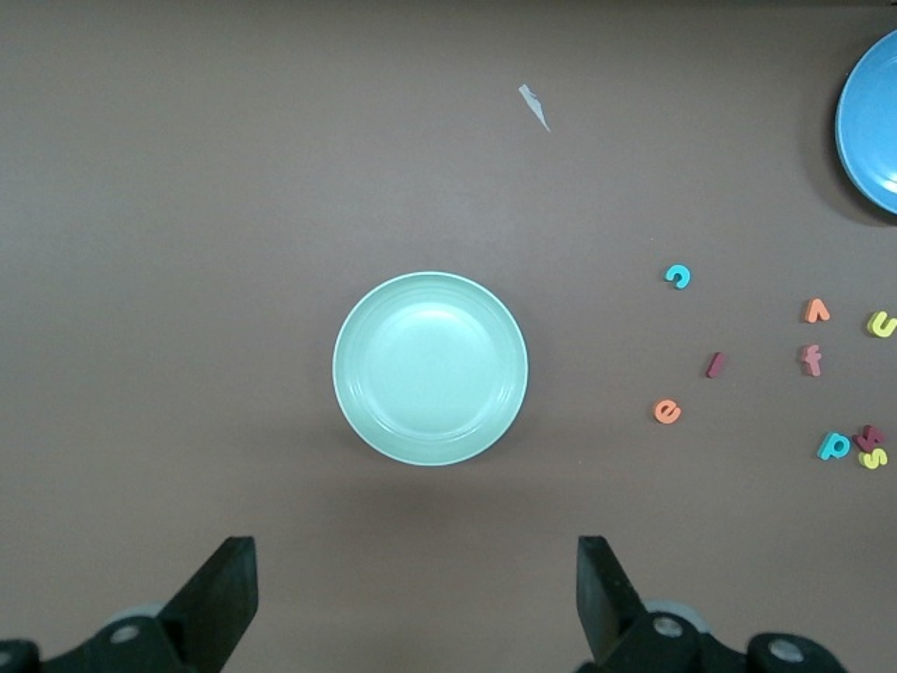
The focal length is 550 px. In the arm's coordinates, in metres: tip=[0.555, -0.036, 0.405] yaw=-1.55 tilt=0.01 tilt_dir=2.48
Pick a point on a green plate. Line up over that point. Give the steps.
Green plate: at (430, 368)
Where the gripper would land: (445, 366)
Gap right in the picture ≈ -0.015 m
Gap up in the picture ≈ -0.002 m
Picture right, in the arm's axes = (cos(yaw), sin(yaw)) = (cos(-1.55), sin(-1.55)) = (0.021, -1.000)
Picture up, in the arm's axes = (-sin(yaw), cos(yaw)) = (1.000, 0.021)
Move = gap right × picture right + gap up × picture up = -0.015 × (0.021, -1.000) + (-0.002) × (1.000, 0.021) = (-0.002, 0.015) m
New position = tip + move = (0.555, -0.036) + (-0.002, 0.015) = (0.553, -0.021) m
Distance to move = √((-0.002)² + 0.015²) = 0.015 m
Lined up before the move (within 0.02 m)? 0.015 < 0.02, so yes
